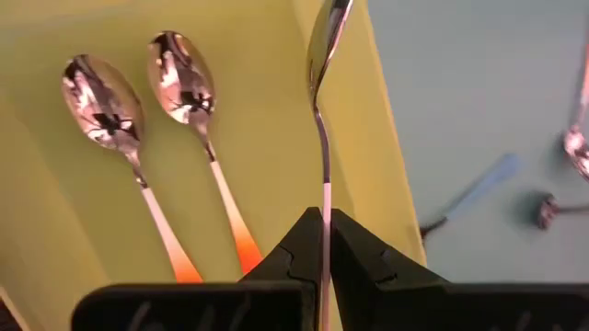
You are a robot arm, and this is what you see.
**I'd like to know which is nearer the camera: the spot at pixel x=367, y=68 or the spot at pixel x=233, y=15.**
The spot at pixel x=233, y=15.

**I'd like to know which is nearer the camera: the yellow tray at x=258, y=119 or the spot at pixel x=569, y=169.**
The yellow tray at x=258, y=119.

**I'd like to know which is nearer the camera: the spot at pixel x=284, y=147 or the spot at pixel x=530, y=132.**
The spot at pixel x=284, y=147.

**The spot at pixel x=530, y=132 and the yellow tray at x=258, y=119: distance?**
28.4 centimetres.

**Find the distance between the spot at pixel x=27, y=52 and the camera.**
15.5 centimetres.

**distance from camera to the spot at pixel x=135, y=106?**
17.2 centimetres.

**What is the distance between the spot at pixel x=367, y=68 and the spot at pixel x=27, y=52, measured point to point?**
20.9 centimetres.

